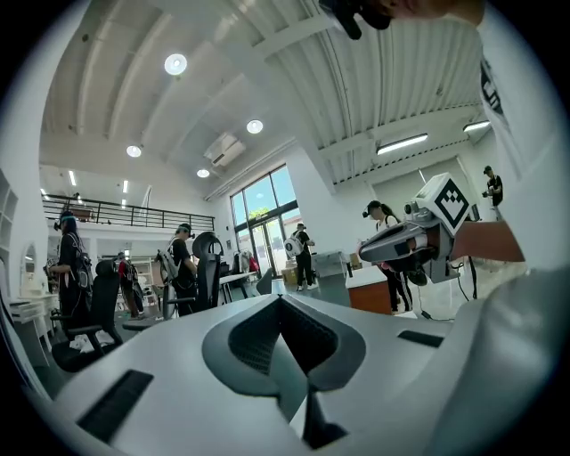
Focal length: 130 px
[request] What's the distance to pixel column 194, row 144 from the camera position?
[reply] 4.090m
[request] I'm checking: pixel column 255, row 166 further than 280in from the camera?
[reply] No
